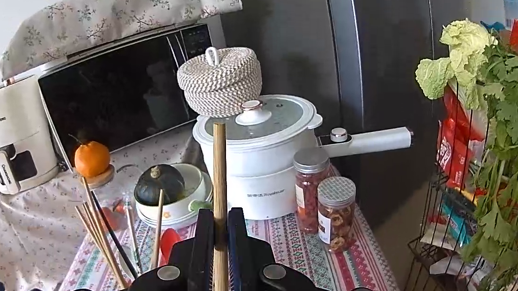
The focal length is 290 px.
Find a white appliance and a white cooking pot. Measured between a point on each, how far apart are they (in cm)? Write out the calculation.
White appliance: at (9, 120), depth ≈ 57.9 cm
White cooking pot: at (273, 128), depth ≈ 47.7 cm
Offset in the image plane ≈ 62.4 cm
Depth offset = 57.9 - 47.7 = 10.2 cm
Straight-line distance = sqrt(offset in the image plane^2 + depth offset^2) = sqrt(62.4^2 + 10.2^2) = 63.2 cm
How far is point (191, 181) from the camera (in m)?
0.58
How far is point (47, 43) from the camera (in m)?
0.50
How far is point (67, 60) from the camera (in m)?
0.56
